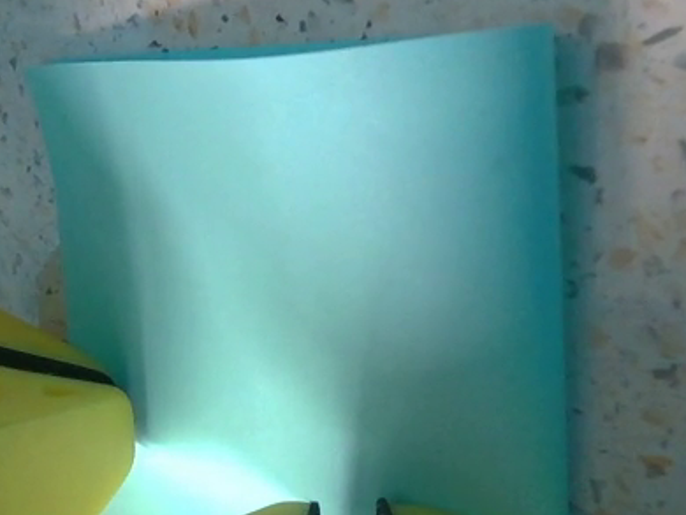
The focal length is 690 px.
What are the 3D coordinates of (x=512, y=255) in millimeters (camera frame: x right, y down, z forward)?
(18, 0, 74)

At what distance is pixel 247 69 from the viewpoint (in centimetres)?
9.0

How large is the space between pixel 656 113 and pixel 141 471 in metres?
0.100

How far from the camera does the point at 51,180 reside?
0.122m

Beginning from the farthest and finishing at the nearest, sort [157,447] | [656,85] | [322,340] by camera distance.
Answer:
[157,447] > [322,340] > [656,85]

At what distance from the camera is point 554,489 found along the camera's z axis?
3.01 inches

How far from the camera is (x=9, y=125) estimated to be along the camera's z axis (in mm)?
127

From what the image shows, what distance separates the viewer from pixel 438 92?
76 mm

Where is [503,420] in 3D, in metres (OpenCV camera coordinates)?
(0.018, 0.019, 0.078)

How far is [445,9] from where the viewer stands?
78 millimetres

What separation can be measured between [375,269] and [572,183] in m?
0.025

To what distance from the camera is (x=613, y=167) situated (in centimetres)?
7.0

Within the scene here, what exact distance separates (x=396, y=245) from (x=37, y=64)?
0.077 metres

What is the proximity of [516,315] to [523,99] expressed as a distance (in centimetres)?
2.3

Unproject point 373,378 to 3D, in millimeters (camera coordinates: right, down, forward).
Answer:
(4, 15, 87)

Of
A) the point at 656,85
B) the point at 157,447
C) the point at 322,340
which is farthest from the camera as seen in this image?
the point at 157,447

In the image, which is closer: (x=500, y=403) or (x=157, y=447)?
(x=500, y=403)

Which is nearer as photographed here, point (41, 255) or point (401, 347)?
point (401, 347)

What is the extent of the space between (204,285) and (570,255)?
0.053 metres

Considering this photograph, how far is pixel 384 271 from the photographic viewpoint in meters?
0.083

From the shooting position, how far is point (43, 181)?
0.124 metres

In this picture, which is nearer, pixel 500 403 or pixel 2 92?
pixel 500 403
